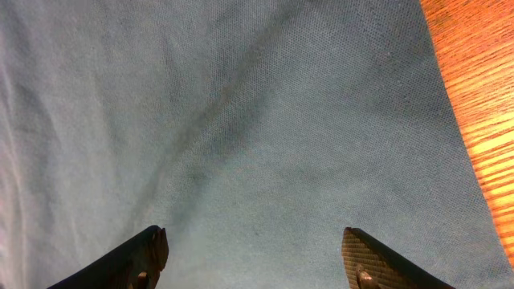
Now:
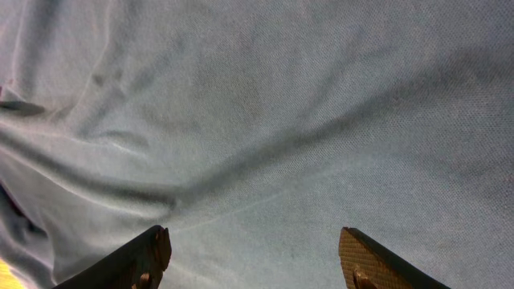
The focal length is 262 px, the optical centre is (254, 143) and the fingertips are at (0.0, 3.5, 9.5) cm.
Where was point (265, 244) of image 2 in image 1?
[230, 231]
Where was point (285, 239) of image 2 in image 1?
[243, 221]
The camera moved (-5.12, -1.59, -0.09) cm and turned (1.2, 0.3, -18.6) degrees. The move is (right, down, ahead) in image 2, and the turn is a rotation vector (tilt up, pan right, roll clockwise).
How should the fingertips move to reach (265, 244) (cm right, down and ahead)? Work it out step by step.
Same point in image 1: (230, 231)
Lens distortion: small
Without the rotation = (230, 231) rotated by (-1.2, -0.3, 18.6) degrees = (201, 225)
Shift in x = 201 - 265 = -64 px
Pixels from centre = 201 - 254 = -53 px
Depth = (focal length * move right - pixels from centre * move ahead) / shift = (262 * (-5.12) - (-53) * (-0.09)) / (-64) = (-1341.44 - 4.77) / (-64) = -1346.21 / (-64) = 21.0 cm
Right of the camera = (x - centre x) * depth / focal length = (265 - 254) * 21.0 / 262 = 0.9 cm
Down from the camera = (y - centre y) * depth / focal length = (244 - 143) * 21.0 / 262 = 8.1 cm
From the fingertips = (right, down, depth) - fingertips = (0.9, 8.1, 21.0) - (0.0, 3.5, 9.5) = (0.9, 4.6, 11.5) cm
Between the fingers? no
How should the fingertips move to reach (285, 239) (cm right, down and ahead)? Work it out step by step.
Same point in image 1: (243, 221)
Lens distortion: small
Without the rotation = (243, 221) rotated by (-1.2, -0.3, 18.6) degrees = (216, 219)
Shift in x = 216 - 285 = -69 px
Pixels from centre = 216 - 254 = -38 px
Depth = (focal length * move right - pixels from centre * move ahead) / shift = (262 * (-5.12) - (-38) * (-0.09)) / (-69) = (-1341.44 - 3.42) / (-69) = -1344.86 / (-69) = 19.5 cm
Right of the camera = (x - centre x) * depth / focal length = (285 - 254) * 19.5 / 262 = 2.3 cm
Down from the camera = (y - centre y) * depth / focal length = (239 - 143) * 19.5 / 262 = 7.1 cm
From the fingertips = (right, down, depth) - fingertips = (2.3, 7.1, 19.5) - (0.0, 3.5, 9.5) = (2.3, 3.6, 10.0) cm
Between the fingers? no
